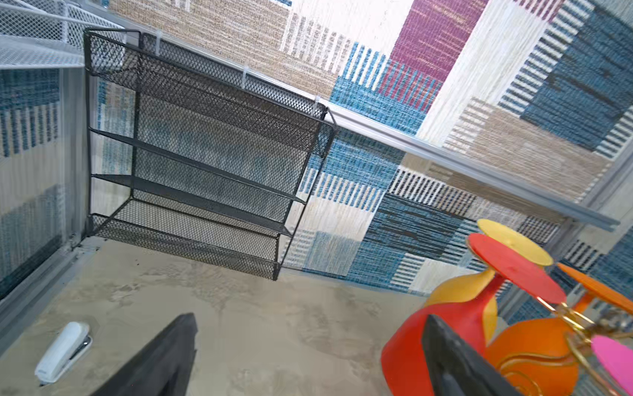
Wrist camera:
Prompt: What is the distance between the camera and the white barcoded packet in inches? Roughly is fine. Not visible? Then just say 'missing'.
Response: missing

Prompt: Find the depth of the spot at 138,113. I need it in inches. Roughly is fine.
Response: In camera coordinates, the spot at 138,113 has a depth of 18 in.

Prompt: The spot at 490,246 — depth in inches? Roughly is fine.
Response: Looking through the camera, the spot at 490,246 is about 9 in away.

